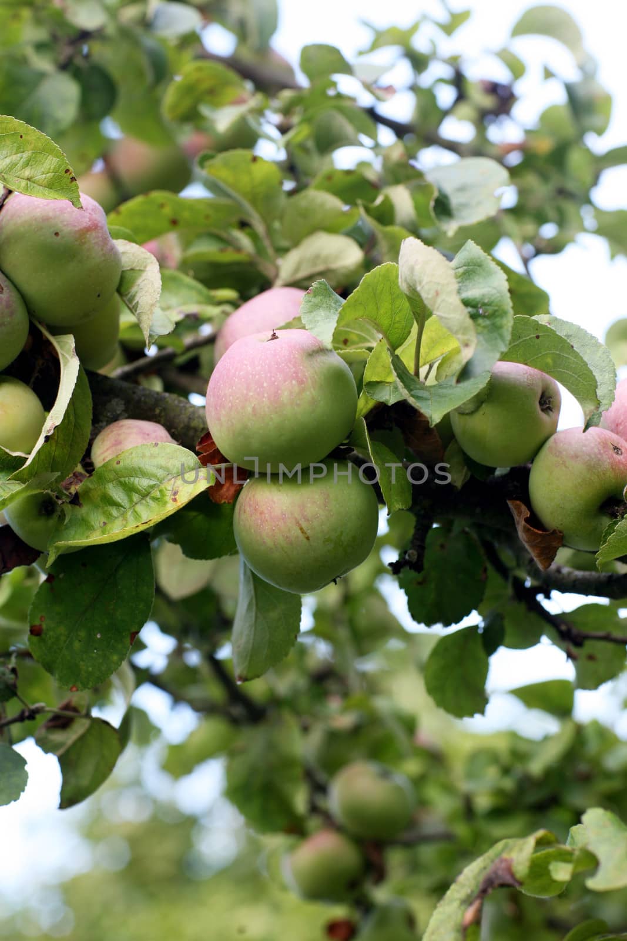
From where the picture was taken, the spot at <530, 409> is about 22 in away.
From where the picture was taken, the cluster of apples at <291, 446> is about 21 in away.
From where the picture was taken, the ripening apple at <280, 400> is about 21 in away.
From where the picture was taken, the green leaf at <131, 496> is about 22 in away.
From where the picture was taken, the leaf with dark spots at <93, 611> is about 23 in away.
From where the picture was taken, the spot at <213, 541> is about 25 in away.
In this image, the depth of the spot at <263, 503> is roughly 22 in.
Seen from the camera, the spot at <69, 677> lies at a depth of 23 in.
